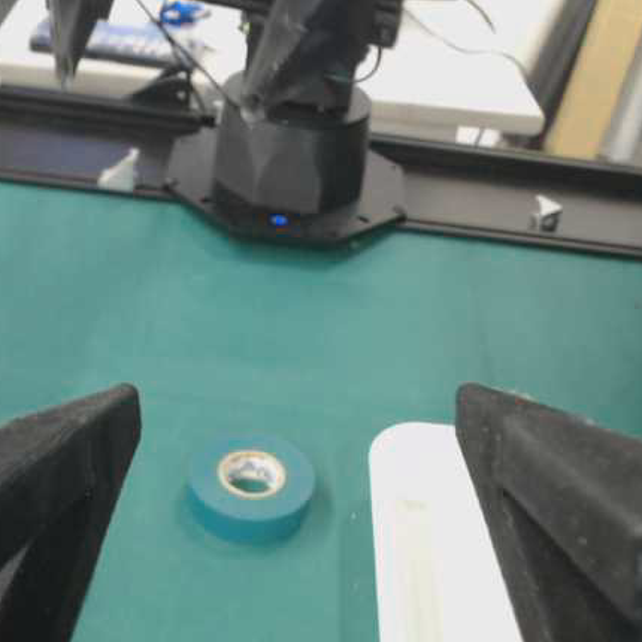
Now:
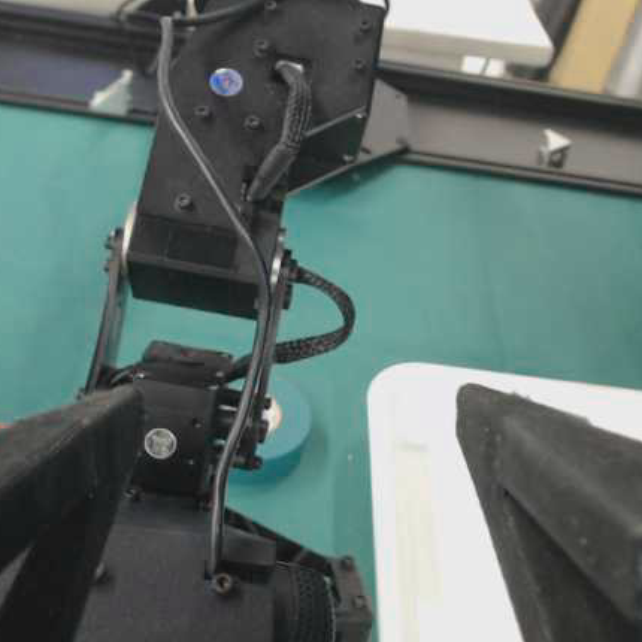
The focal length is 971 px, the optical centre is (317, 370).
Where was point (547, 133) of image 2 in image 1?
[539, 199]
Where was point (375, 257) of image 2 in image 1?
[374, 322]
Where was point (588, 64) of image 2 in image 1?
[581, 132]
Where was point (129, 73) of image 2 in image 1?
[135, 151]
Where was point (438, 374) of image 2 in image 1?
[437, 432]
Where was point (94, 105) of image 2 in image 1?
[103, 182]
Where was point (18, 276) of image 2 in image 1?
[30, 347]
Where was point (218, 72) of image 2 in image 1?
moved
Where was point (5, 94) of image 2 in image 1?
[16, 174]
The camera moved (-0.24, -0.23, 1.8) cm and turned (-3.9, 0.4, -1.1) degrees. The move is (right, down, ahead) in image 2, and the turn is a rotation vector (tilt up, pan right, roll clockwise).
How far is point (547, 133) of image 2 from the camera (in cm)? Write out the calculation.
In image 1: (539, 199)
Lens distortion: small
Corrected for the turn = (539, 199) rotated by (3.9, -0.4, 1.1) degrees = (539, 135)
Shift in x = 539 − 547 = -8 px, too small to triangulate
Depth by eye ≈ 82.9 cm
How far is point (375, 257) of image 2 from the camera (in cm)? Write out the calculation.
In image 1: (374, 322)
Lens distortion: small
Corrected for the turn = (374, 322) rotated by (3.9, -0.4, 1.1) degrees = (369, 257)
Shift in x = 369 − 375 = -6 px, too small to triangulate
Depth by eye ≈ 66.9 cm
